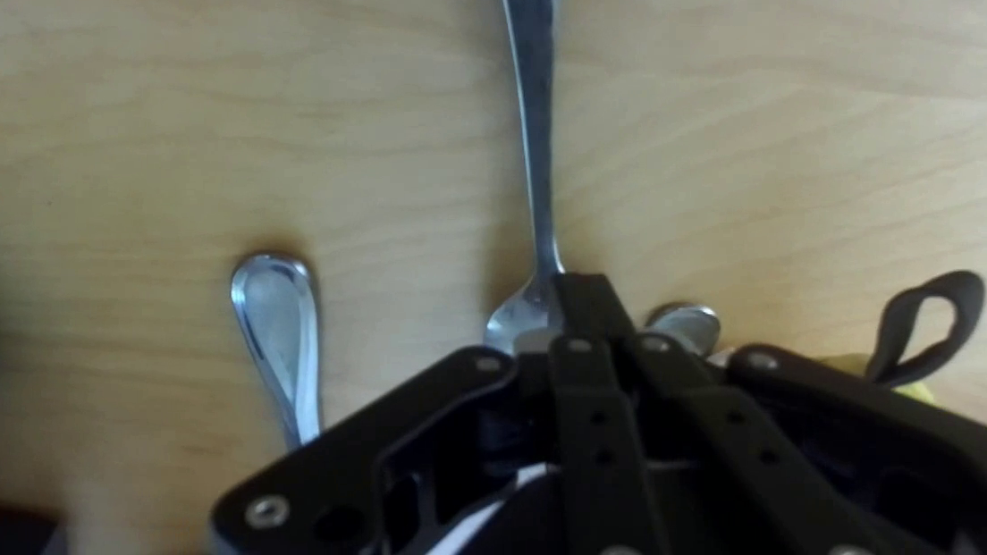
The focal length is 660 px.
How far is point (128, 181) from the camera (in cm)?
19.1
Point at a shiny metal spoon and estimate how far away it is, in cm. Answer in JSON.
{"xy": [272, 285], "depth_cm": 20.3}
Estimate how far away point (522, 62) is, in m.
0.177
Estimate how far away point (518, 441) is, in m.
0.124
